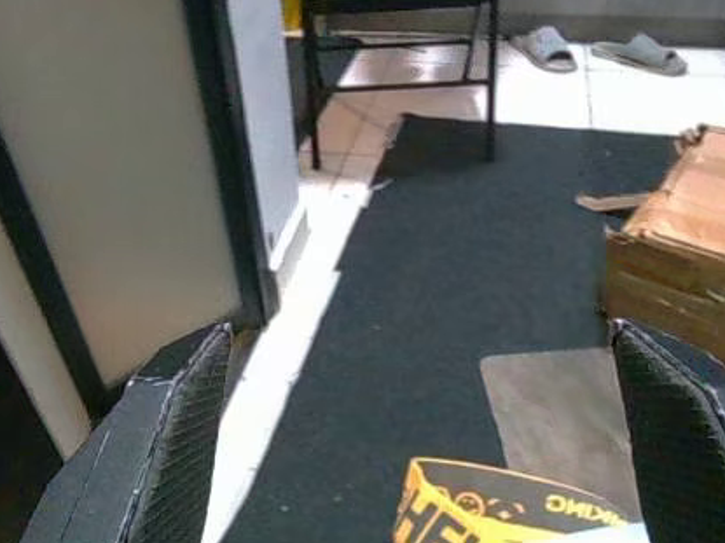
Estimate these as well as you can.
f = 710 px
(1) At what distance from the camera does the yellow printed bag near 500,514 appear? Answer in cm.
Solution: Roughly 32.9cm.
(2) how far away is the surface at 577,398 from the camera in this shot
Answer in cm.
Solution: Roughly 104.4cm.
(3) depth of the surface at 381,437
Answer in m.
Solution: Roughly 1.008m.
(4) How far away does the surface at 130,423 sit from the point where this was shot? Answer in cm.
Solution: Roughly 8.1cm.
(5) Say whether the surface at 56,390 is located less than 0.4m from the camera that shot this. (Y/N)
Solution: N.
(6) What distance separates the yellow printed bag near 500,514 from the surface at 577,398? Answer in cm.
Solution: Roughly 76.0cm.
